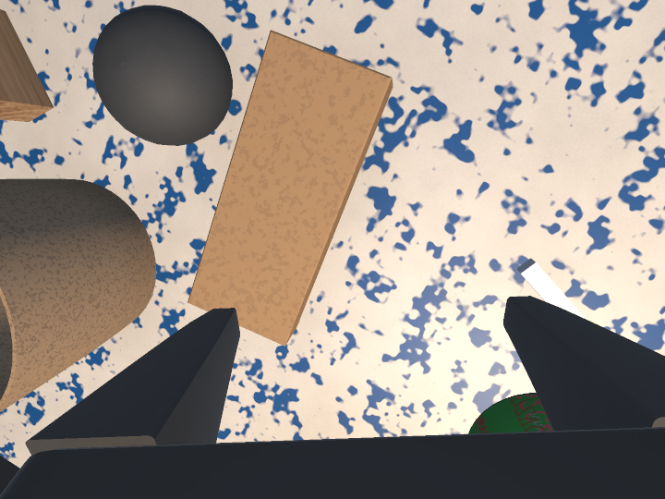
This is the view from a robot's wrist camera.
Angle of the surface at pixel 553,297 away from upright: 90 degrees
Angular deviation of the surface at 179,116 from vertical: 39 degrees
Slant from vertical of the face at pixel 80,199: 3 degrees
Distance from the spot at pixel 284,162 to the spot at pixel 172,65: 57 millimetres
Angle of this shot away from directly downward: 16 degrees
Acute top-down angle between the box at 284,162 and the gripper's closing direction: 66 degrees
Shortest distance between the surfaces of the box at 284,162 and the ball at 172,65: 9 millimetres
